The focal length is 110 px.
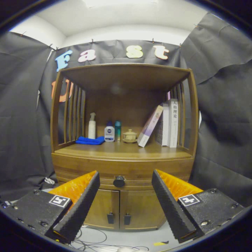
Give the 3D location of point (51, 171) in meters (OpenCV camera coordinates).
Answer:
(-0.867, 0.603, 0.982)

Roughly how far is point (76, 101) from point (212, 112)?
0.98 meters

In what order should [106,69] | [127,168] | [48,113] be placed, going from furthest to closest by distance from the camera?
[48,113] → [106,69] → [127,168]

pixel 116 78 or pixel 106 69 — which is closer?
pixel 106 69

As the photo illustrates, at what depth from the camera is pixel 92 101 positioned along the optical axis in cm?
70.5

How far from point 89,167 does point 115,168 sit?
92 mm

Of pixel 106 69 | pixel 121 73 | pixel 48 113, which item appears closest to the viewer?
pixel 106 69

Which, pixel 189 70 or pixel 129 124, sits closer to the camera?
pixel 189 70

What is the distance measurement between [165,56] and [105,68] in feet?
3.39

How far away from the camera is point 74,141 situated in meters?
0.54

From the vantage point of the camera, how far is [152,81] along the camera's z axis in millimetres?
510

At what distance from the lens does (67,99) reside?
0.45m

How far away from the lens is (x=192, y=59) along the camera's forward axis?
809 mm

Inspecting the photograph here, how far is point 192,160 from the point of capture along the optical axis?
0.33 m

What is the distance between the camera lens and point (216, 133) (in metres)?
0.68

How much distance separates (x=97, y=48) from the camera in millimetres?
998

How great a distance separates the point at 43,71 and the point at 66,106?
1061 millimetres

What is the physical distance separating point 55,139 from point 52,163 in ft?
3.07

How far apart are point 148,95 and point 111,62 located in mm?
693

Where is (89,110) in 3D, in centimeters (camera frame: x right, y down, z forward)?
(-23.9, -11.5, 70.6)

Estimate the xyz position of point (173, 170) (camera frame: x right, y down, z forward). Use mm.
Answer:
(162, 177, 333)

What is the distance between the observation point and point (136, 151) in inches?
17.23

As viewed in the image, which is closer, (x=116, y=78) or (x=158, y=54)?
(x=116, y=78)
